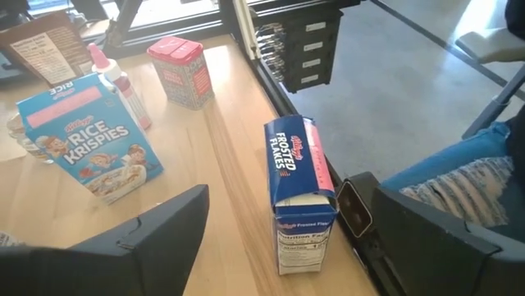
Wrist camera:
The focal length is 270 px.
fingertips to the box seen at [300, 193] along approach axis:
3.6 cm
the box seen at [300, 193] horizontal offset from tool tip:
Right: 0.9 cm
